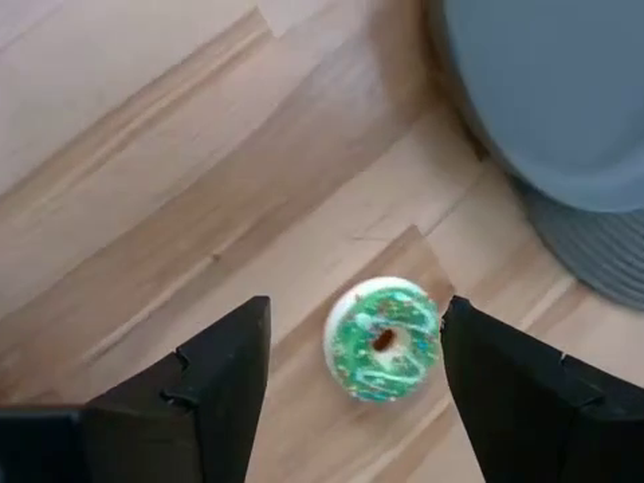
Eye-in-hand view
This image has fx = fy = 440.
### Along the viewing direction, how far away is the surface at 220,346? A rough figure will do. Say it as you would aloud.
Eight centimetres

### Which is nearest the camera out of the surface at 502,216 and the surface at 342,199?
The surface at 342,199

### How far away from the viewer does the surface at 209,353 sit? A rough figure will do. Say it as you would aloud.
Seven centimetres

### What's the distance to the surface at 443,239 from the camera position? A rough figure will do. Say it as you would aloud.
Eighteen centimetres

### What's the range from the camera to the surface at 66,39? A rough figure will do. Say it as you would aloud.
Twelve centimetres

### If I'm looking through this camera, how far away is the surface at 475,393? A rough figure will do. Say it as you would aloud.
Nine centimetres

